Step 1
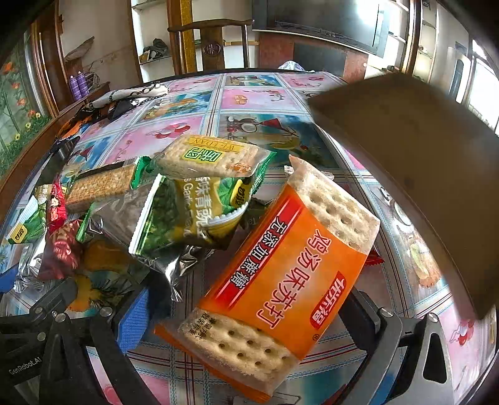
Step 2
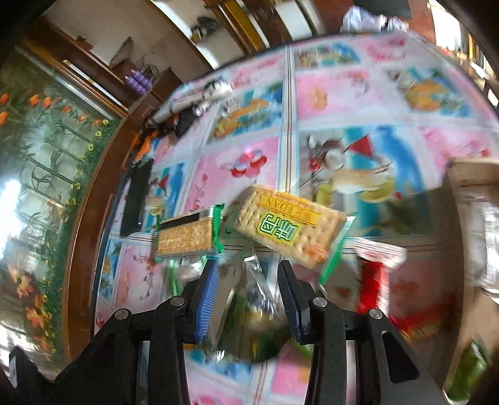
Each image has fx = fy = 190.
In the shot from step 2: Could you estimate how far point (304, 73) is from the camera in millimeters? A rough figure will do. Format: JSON {"answer_mm": 247}
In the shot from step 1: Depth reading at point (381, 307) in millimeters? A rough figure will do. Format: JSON {"answer_mm": 96}
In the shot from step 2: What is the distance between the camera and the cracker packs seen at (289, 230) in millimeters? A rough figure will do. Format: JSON {"answer_mm": 145}
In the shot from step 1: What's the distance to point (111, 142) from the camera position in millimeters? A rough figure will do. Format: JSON {"answer_mm": 227}
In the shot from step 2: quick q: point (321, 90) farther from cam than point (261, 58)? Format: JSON {"answer": false}
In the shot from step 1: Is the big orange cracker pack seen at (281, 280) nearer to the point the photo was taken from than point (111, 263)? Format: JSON {"answer": true}
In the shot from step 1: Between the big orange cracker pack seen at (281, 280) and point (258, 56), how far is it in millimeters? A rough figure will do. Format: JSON {"answer_mm": 1662}
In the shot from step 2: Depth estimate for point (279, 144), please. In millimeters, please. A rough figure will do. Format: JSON {"answer_mm": 211}
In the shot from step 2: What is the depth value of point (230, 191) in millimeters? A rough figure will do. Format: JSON {"answer_mm": 220}
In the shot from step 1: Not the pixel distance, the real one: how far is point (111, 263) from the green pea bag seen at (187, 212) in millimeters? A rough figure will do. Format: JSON {"answer_mm": 88}
